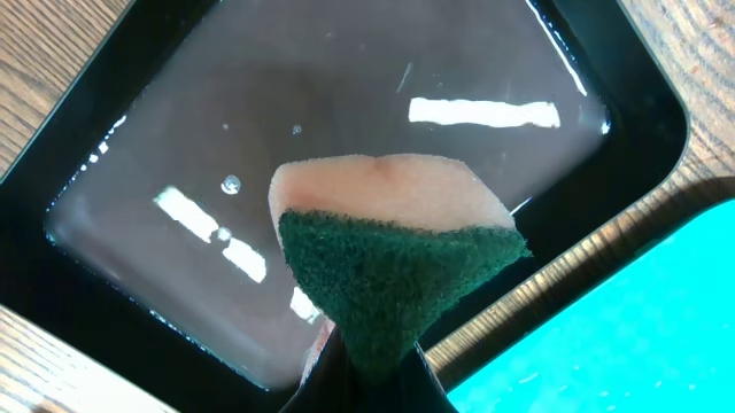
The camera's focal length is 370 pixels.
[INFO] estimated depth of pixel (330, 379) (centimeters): 6.5
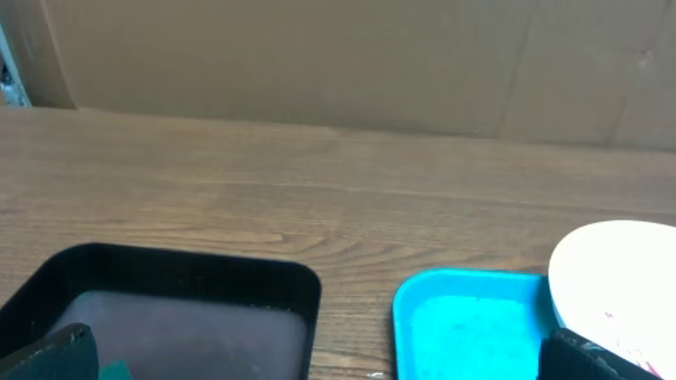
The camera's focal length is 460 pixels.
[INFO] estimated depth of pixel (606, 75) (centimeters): 55.1
